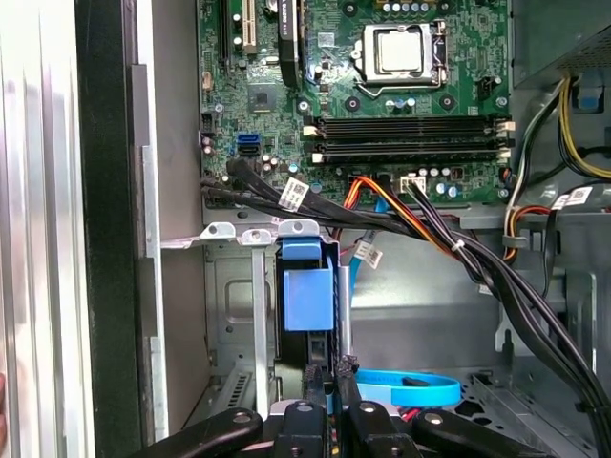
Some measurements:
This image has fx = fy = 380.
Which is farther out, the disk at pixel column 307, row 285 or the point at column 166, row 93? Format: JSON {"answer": "point at column 166, row 93"}
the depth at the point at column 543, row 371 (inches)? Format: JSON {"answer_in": 10.8}
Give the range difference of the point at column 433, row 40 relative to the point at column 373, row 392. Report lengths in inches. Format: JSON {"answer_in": 5.5}
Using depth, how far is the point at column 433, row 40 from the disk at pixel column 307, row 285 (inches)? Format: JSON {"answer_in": 9.5}
